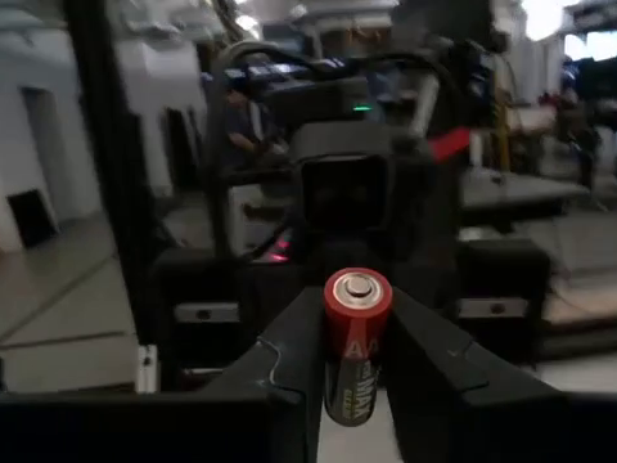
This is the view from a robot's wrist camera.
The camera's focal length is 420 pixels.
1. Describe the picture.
Dark gripper fingers hold a small cylinder with a red end in front of black equipment in a blurry workshop-like room.
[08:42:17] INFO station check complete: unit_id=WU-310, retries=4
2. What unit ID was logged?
The logged unit ID is WU-310.
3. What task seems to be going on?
Gripping a battery
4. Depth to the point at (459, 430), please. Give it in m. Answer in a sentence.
The distance between the lens and the point at (459, 430) is 0.06 metres.
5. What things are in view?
A battery, dark gripper fingers, black machinery with small lights, a person in the background, and a pale floor and walls.
